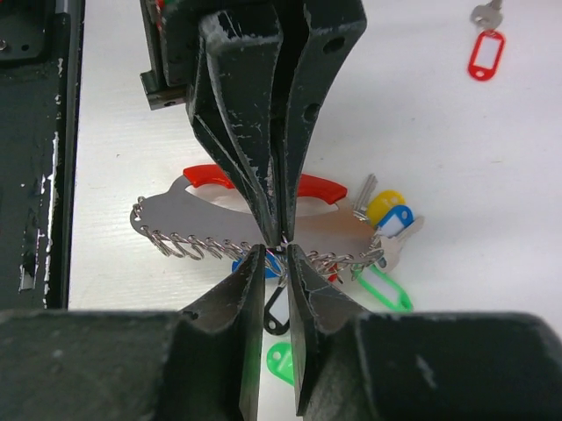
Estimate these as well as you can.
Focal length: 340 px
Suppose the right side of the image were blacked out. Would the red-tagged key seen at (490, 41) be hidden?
yes
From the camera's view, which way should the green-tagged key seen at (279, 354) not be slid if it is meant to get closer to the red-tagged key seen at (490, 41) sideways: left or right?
left
